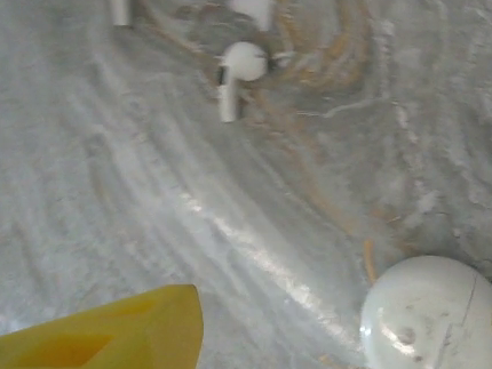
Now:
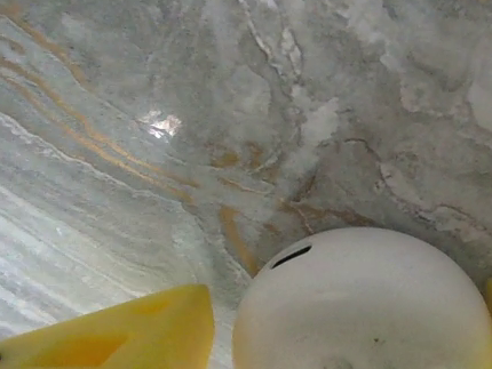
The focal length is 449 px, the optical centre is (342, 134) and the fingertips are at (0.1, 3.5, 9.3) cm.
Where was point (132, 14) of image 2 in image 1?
[350, 136]
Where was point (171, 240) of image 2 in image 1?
[332, 255]
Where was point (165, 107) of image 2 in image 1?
[352, 181]
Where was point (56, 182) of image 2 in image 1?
[286, 210]
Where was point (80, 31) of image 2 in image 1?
[324, 139]
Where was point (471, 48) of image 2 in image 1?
out of view
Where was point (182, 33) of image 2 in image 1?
[370, 147]
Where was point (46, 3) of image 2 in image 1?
[314, 125]
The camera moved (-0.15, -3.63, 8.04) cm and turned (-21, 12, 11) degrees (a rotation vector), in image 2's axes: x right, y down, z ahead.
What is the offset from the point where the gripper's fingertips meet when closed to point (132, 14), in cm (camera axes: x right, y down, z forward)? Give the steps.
In image 1: (350, 136)
Lens distortion: small
Corrected for the turn = (350, 136) rotated by (21, -12, -11) degrees = (235, -29)
Disparity in x = 235 - 132 = 103 px
Pixels from centre = 235 - 342 = -107 px
Depth = (focal length * move right - pixels from centre * move ahead) / disparity = (449 * (-0.15) - (-107) * 8.04) / 103 = (-67.35 - (-860.28)) / 103 = 792.93 / 103 = 7.7 cm
Right of the camera = (x - centre x) * depth / focal length = (132 - 342) * 7.7 / 449 = -3.6 cm
Down from the camera = (y - centre y) * depth / focal length = (14 - 134) * 7.7 / 449 = -2.1 cm
From the fingertips = (right, down, depth) - fingertips = (-3.6, -2.1, 7.7) - (0.1, 3.5, 9.3) = (-3.7, -5.6, -1.6) cm
Between the fingers? no
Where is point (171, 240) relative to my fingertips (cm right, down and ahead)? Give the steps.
In image 1: (332, 255)
Lens distortion: small
Corrected for the turn = (332, 255) rotated by (21, -12, -11) degrees = (245, 98)
Disparity in y = 98 - 240 = -142 px
Pixels from centre = 98 - 134 = -36 px
Depth = (focal length * move down - pixels from centre * move ahead) / disparity = (449 * (-3.63) - (-36) * 8.04) / (-142) = (-1629.87 - (-289.44)) / (-142) = -1340.43 / (-142) = 9.4 cm
Right of the camera = (x - centre x) * depth / focal length = (171 - 342) * 9.4 / 449 = -3.6 cm
Down from the camera = (y - centre y) * depth / focal length = (240 - 134) * 9.4 / 449 = 2.2 cm
From the fingertips = (right, down, depth) - fingertips = (-3.6, 2.2, 9.4) - (0.1, 3.5, 9.3) = (-3.7, -1.3, 0.1) cm
Between the fingers? maybe
